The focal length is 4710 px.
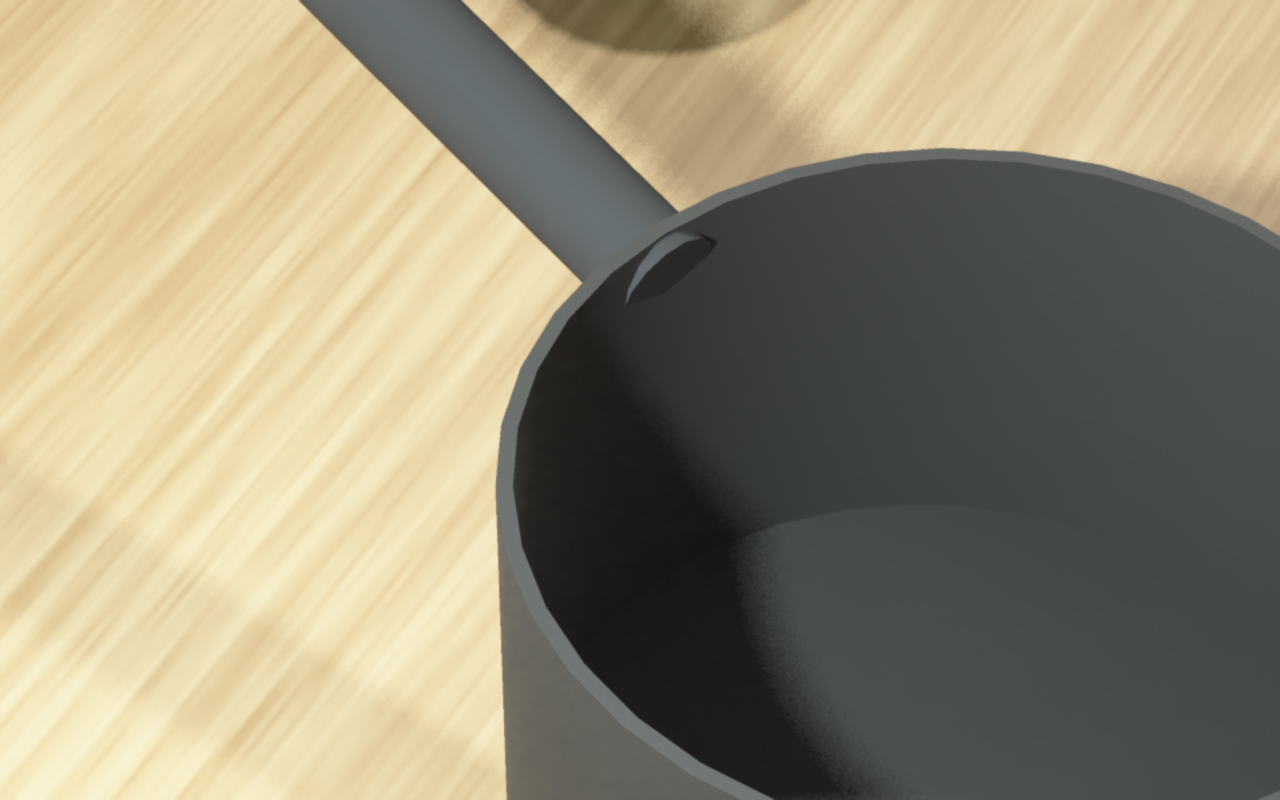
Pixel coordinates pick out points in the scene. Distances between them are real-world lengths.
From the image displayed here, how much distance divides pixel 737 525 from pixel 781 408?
3.0cm

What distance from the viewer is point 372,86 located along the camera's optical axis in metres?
1.026

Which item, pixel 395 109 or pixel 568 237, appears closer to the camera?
pixel 568 237

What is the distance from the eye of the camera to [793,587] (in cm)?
92.0

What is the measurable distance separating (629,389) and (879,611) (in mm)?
77

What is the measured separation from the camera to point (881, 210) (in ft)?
2.889

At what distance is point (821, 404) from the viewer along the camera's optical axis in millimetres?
912

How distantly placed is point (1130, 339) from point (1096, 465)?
0.115ft

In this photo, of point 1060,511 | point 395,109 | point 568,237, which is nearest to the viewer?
point 568,237

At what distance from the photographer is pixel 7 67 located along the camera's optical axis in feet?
3.371

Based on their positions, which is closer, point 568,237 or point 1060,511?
point 568,237

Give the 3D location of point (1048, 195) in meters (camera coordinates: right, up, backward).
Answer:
(0.076, 0.038, -0.877)

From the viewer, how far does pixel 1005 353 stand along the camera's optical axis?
0.907 metres

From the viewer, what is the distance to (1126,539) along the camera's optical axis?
3.050ft

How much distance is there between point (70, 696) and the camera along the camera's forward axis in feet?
2.958

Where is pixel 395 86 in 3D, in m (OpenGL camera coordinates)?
(-0.046, 0.059, -0.884)

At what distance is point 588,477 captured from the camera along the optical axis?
0.877 metres

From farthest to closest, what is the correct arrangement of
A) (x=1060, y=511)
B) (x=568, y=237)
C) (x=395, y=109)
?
(x=395, y=109) → (x=1060, y=511) → (x=568, y=237)

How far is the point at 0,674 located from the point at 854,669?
0.164 meters

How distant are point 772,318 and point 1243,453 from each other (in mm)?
93

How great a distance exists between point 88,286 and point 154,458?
52mm

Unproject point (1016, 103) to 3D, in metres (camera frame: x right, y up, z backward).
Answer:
(0.082, 0.065, -1.027)

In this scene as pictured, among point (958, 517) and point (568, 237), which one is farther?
point (958, 517)
